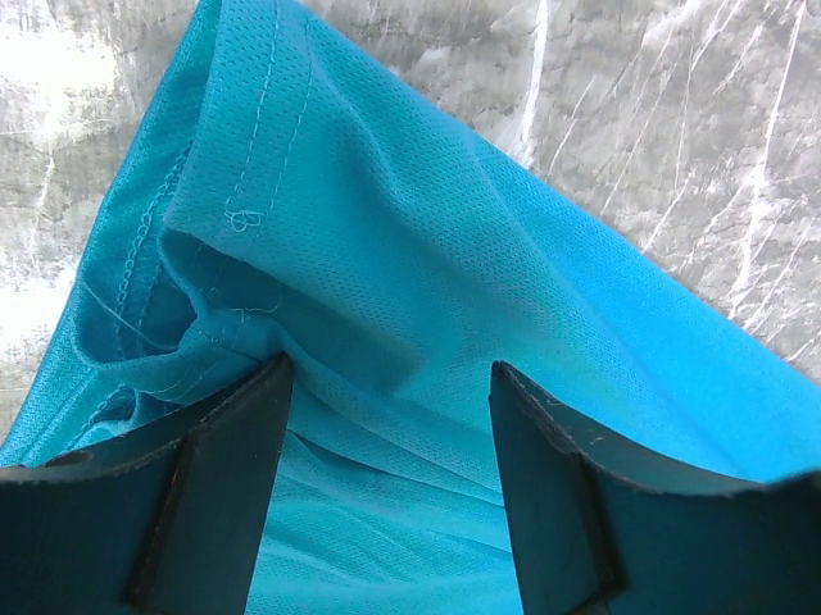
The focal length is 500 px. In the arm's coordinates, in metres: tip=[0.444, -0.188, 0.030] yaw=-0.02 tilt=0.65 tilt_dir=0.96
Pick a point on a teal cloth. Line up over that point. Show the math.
Teal cloth: at (298, 208)
Spot straight below the gripper: (384, 365)
Error right in the image ≈ -0.023 m
Error up in the image ≈ 0.050 m
Image right, in the arm's axes = (cos(yaw), sin(yaw)) = (cos(-0.02), sin(-0.02)) = (1.000, -0.020)
Image up, in the arm's axes = (-sin(yaw), cos(yaw)) = (0.020, 1.000)
Move = error right × image right + error up × image up = -0.023 × (1.000, -0.020) + 0.050 × (0.020, 1.000) = (-0.022, 0.050) m
New position = tip + move = (0.444, -0.188) + (-0.022, 0.050) = (0.422, -0.138) m
Distance to move = √((-0.022)² + 0.050²) = 0.055 m
Lined up before moving (within 0.02 m)? 0.055 ≥ 0.02, so no
